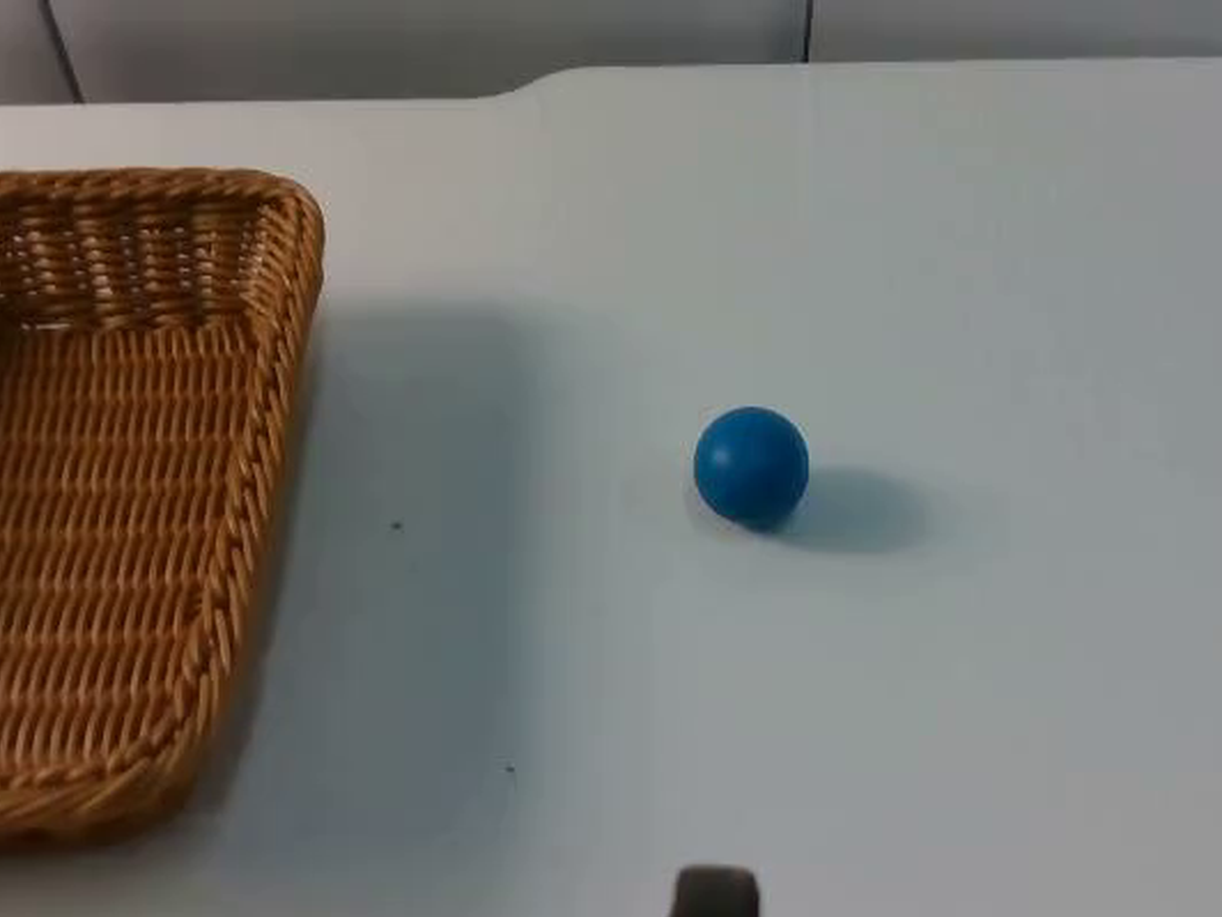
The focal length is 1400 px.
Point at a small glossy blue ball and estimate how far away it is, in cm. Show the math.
Location: (752, 467)
Edges: (699, 440), (804, 492)
Span in pixels = √((804 - 699)² + (492 - 440)²) = 117 px
True span ≈ 4.3 cm
Distance = focal length × true span / span in pixels = 1400 × 4.3 / 117 = 51.5 cm
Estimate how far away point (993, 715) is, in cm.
47.0
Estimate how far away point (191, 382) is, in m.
0.562
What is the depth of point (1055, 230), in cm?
64.5
